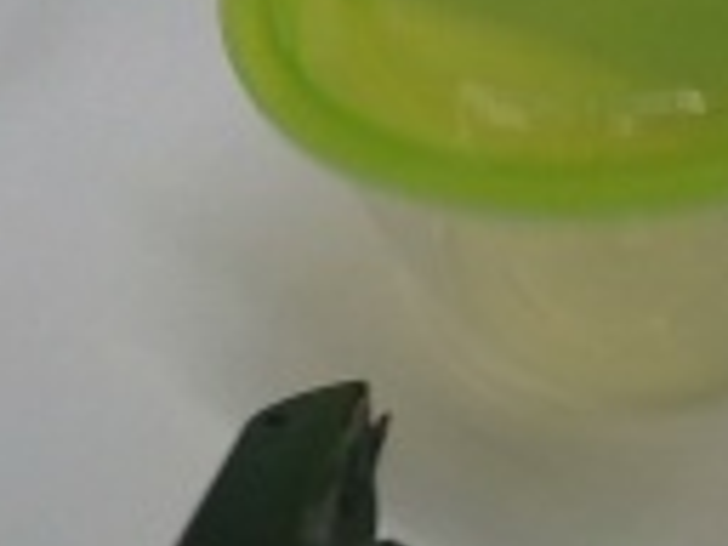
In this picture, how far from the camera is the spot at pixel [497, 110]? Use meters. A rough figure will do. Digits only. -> 0.17
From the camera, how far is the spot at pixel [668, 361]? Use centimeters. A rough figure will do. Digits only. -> 20
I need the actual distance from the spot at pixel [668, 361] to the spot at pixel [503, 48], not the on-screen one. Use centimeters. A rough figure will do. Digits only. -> 6
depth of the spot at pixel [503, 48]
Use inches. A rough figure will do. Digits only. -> 7
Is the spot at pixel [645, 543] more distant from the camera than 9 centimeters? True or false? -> True
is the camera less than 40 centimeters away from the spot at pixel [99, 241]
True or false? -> True
